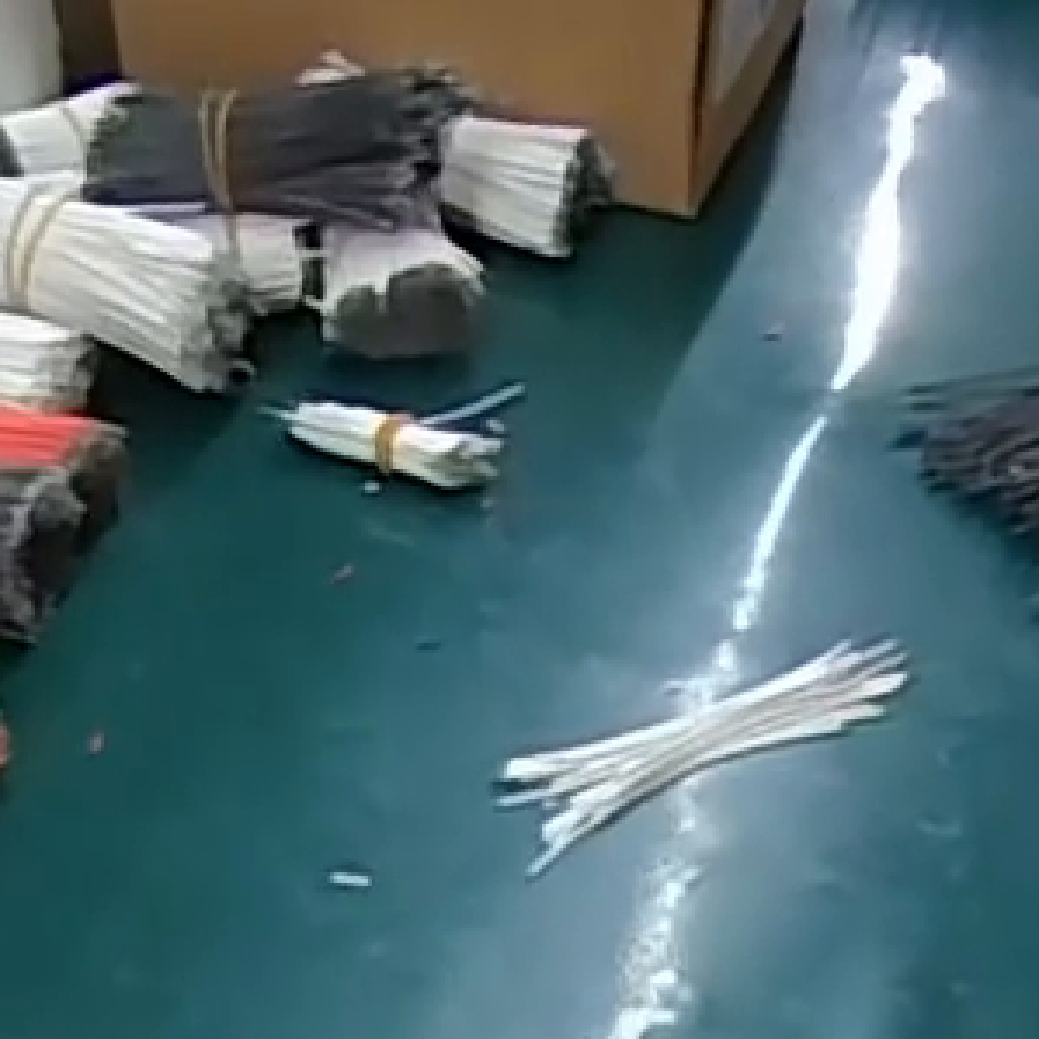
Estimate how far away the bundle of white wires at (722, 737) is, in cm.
43.0
